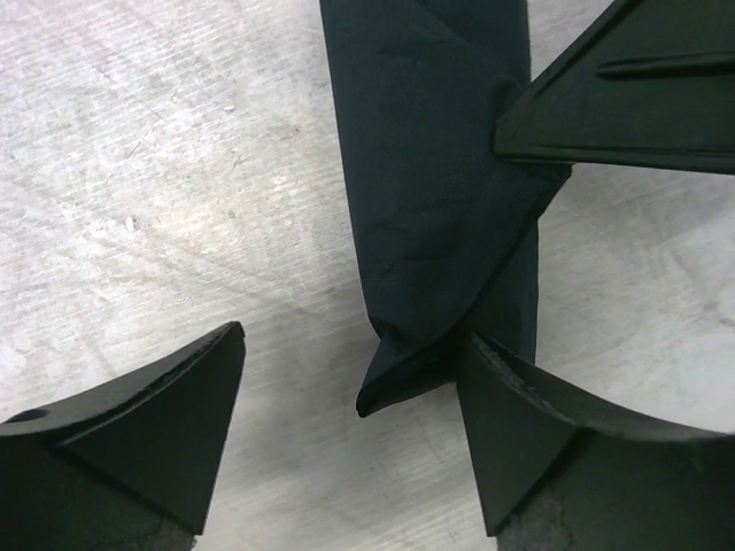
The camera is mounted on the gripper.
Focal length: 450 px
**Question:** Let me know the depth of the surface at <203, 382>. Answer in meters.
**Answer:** 0.112 meters

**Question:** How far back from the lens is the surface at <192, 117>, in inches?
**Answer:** 6.6 inches

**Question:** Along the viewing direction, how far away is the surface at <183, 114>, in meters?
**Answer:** 0.167 meters

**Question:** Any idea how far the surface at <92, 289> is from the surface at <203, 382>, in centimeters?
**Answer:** 9.1 centimeters

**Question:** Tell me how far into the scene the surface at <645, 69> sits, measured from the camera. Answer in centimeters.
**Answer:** 11.0 centimeters

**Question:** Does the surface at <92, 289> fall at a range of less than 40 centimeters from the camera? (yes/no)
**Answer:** yes

